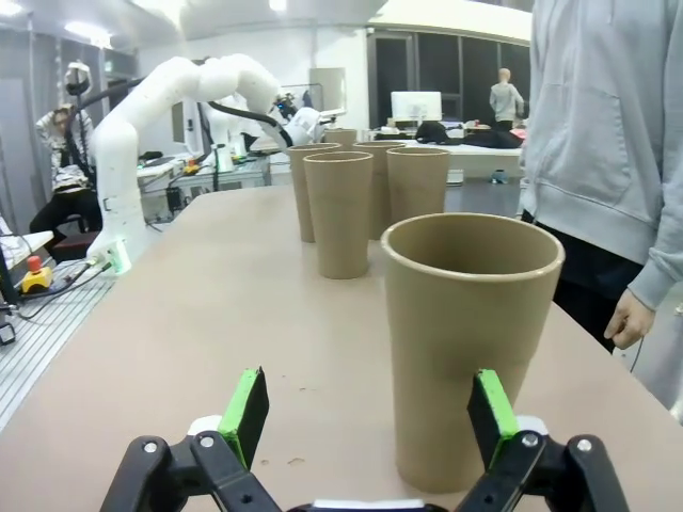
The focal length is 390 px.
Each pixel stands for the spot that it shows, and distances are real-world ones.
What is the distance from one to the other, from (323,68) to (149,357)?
569.5 cm

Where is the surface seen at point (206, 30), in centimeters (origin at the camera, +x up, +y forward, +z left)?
(357.8, 473.7, 202.7)

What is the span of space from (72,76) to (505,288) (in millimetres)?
2828

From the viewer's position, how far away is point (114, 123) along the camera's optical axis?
772 mm

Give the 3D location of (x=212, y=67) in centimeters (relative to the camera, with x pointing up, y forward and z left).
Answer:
(55.0, 91.0, 35.2)

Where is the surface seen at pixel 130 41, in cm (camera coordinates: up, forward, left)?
(333.1, 431.0, 308.2)

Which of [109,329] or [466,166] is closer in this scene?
[109,329]

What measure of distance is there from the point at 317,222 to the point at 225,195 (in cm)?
64.9

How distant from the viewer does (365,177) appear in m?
0.458

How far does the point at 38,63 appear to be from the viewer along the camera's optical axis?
292.3cm

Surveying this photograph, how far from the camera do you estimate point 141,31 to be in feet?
13.654

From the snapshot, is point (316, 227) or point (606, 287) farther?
point (606, 287)

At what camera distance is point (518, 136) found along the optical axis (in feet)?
6.661

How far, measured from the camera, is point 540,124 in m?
0.612

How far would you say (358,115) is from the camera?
553.3cm

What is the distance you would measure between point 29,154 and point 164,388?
4472 millimetres

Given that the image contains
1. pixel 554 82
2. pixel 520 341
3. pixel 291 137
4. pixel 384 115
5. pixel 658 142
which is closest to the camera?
pixel 520 341

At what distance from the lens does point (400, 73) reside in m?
5.297

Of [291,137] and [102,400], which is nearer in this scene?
[102,400]

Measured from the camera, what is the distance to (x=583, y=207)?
566 millimetres

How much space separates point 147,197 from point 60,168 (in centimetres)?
124.1

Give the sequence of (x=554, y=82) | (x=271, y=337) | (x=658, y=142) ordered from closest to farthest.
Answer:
(x=271, y=337), (x=658, y=142), (x=554, y=82)

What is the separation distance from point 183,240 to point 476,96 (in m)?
5.987
